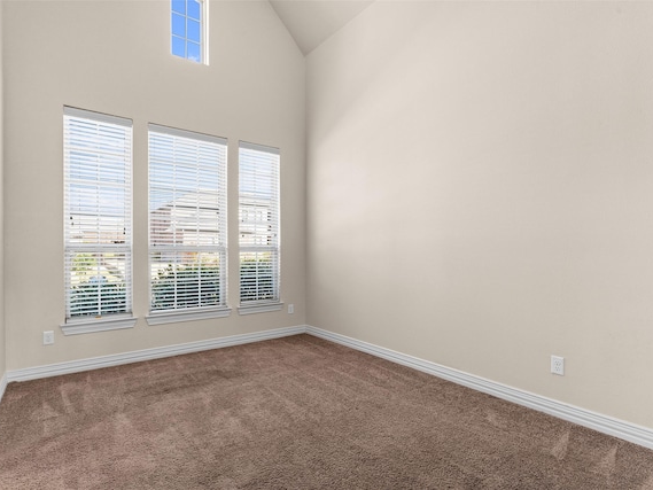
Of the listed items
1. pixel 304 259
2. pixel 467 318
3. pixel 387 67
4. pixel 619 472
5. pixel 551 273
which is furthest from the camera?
pixel 304 259

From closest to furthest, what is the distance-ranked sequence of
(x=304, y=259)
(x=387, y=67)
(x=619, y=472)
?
(x=619, y=472) → (x=387, y=67) → (x=304, y=259)

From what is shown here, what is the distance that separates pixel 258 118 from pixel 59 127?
2037mm

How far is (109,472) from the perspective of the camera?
2017mm

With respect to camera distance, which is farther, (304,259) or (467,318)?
(304,259)

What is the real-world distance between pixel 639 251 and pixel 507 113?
132 centimetres

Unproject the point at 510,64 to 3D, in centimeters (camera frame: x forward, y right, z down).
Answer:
(290, 139, -136)

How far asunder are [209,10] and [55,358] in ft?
12.7

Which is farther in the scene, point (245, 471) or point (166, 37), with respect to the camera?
point (166, 37)

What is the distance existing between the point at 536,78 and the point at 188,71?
3379 mm

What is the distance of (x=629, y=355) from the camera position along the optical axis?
2324mm

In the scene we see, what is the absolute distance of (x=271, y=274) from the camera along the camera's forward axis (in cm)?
493

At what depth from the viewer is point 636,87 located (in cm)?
228

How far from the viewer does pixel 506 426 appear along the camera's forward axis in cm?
249

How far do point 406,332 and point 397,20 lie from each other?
306cm

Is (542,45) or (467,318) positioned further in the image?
(467,318)

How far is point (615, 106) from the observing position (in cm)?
236

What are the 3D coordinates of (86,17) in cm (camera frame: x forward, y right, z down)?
(363, -221, -210)

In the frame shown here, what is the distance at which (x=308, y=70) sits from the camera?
5049 mm

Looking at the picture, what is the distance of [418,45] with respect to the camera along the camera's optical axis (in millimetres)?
3600

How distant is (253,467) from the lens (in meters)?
2.05

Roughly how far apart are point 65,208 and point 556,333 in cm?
417

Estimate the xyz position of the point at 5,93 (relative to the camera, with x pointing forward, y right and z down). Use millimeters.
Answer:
(3253, -2650, -1249)
